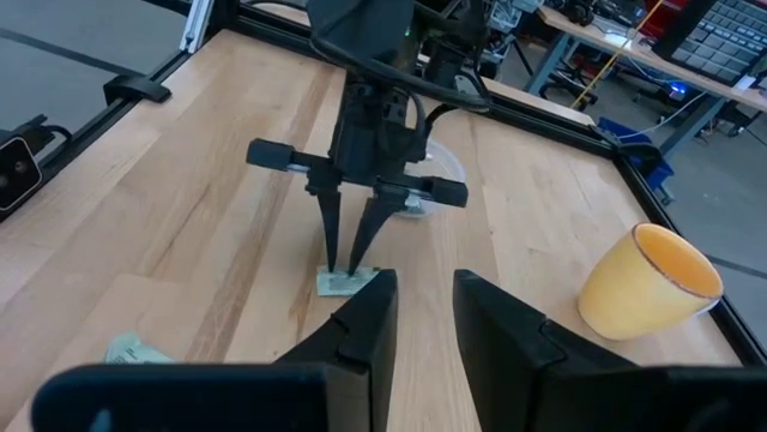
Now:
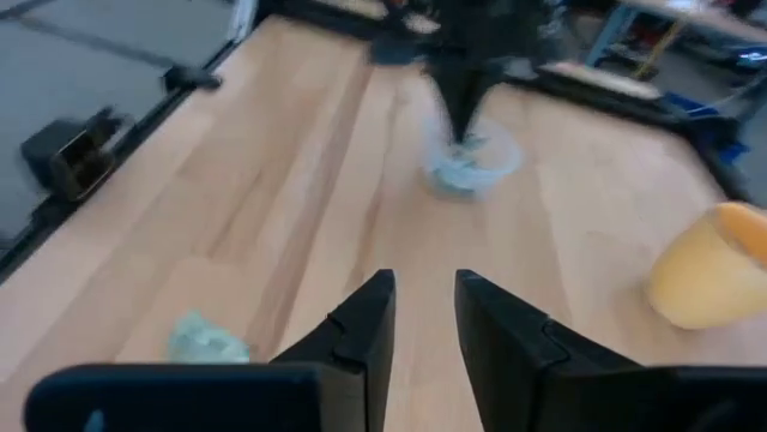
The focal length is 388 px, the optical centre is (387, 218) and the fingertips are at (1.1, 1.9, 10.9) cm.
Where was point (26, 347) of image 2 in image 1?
out of view
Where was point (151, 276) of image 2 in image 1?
[85, 293]
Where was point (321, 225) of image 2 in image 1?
[269, 241]
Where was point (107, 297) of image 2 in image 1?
[33, 314]
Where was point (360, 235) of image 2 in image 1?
[308, 252]
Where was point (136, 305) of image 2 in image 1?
[66, 323]
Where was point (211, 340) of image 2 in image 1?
[148, 358]
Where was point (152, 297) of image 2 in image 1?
[85, 314]
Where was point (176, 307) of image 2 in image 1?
[111, 326]
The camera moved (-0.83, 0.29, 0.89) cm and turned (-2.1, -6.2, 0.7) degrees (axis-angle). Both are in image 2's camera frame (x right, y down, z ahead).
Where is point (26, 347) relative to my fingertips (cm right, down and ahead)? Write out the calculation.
Match in image 1: out of view, so can't triangulate
Depth ≈ 23.0 cm
Right of the camera ≈ -21.7 cm
Down from the camera ≈ 7.7 cm
From the fingertips = (right, down, depth) - fingertips = (-21.7, 7.7, 23.0) - (1.1, 1.9, 10.9) = (-22.8, 5.8, 12.1) cm
If I closed now, would that point be between the fingertips? no
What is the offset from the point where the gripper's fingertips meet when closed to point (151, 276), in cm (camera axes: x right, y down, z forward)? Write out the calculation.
Match in image 1: (85, 293)
Lens distortion: small
With the camera's turn undone = (85, 293) rotated by (2.1, 6.2, -0.7) degrees = (150, 277)
Shift in x = 150 - 151 = -1 px, too small to triangulate
Depth ≈ 27.7 cm
Right of the camera ≈ -17.0 cm
Down from the camera ≈ 4.2 cm
From the fingertips = (right, down, depth) - fingertips = (-17.0, 4.2, 27.7) - (1.1, 1.9, 10.9) = (-18.1, 2.3, 16.8) cm
If I closed now, would that point be between the fingertips? no
